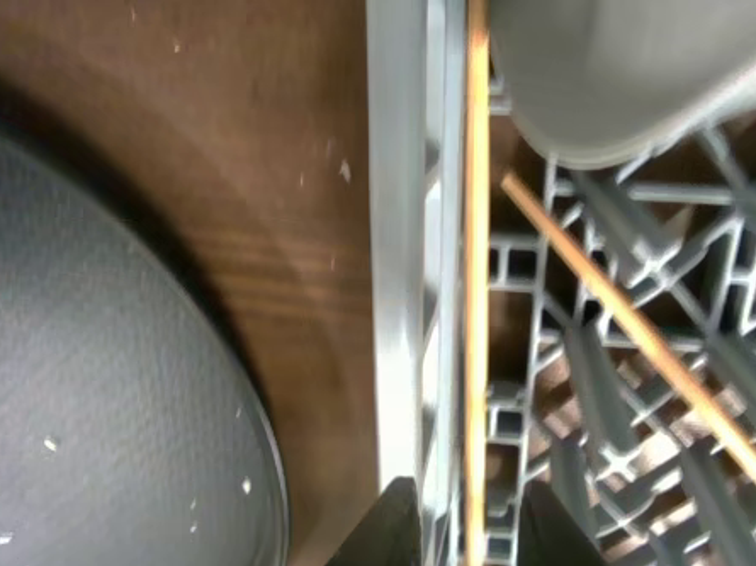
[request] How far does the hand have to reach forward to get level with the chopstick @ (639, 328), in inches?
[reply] 3.9 inches
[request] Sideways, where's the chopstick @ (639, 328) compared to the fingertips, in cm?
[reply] right: 6.3 centimeters
